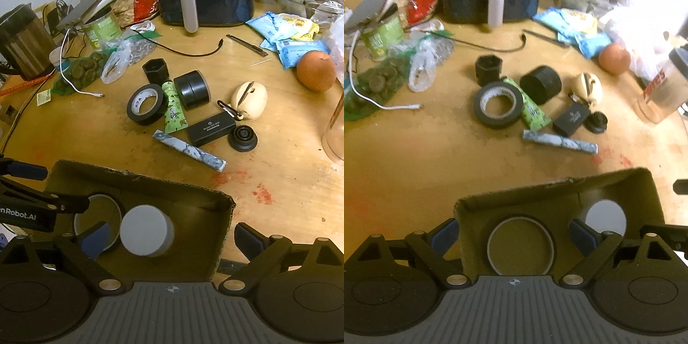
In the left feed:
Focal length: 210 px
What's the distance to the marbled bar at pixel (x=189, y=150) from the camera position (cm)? ~28.7 cm.
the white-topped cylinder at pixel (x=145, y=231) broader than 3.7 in No.
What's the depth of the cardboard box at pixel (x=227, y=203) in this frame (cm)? ~19.8 cm.
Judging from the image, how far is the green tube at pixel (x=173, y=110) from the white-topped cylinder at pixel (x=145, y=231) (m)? ~0.190 m.
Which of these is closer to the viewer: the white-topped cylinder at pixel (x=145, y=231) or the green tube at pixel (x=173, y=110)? The white-topped cylinder.
